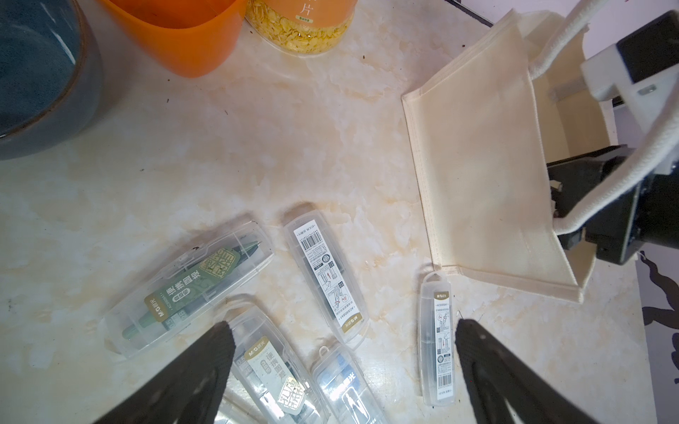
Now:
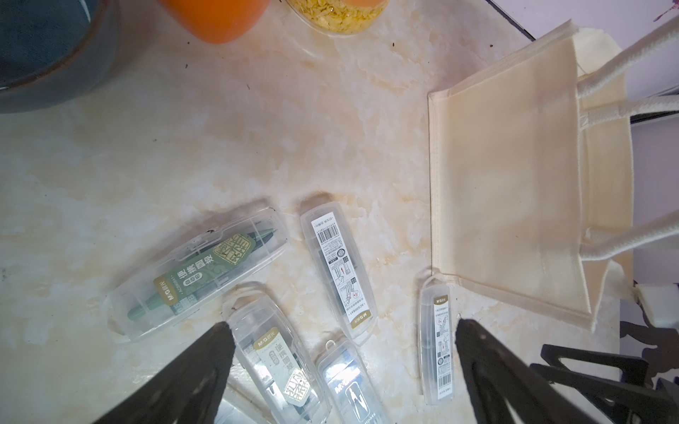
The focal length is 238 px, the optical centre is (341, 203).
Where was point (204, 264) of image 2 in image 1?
[192, 280]
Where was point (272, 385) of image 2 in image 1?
[265, 394]
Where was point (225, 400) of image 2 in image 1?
[222, 412]
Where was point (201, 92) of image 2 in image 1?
[182, 122]
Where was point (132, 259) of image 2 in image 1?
[125, 281]
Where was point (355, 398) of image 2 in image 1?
[353, 403]
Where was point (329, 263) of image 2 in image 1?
[314, 269]
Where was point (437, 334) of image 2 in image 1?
[437, 330]
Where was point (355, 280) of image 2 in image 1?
[343, 284]
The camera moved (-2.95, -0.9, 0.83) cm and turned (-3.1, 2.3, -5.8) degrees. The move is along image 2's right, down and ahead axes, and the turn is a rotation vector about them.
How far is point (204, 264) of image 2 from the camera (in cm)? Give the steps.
In image 1: (192, 280)
Lens distortion: small
Corrected for the turn = (192, 280) rotated by (3.1, -2.3, 5.8) degrees = (174, 252)
Disparity in x = 174 − 204 = -30 px
Pixels from centre = 174 − 341 = -167 px
Depth = (focal length × move right − pixels from centre × move ahead) ÷ disparity = (238 × (-2.95) − (-167) × 0.83) ÷ (-30) = (-702.1 − (-138.61)) ÷ (-30) = -563.49 ÷ (-30) = 18.8 cm
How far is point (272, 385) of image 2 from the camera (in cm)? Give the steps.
In image 1: (265, 394)
Lens distortion: small, but non-square pixels can throw off triangulation
Depth by eye ≈ 20.0 cm
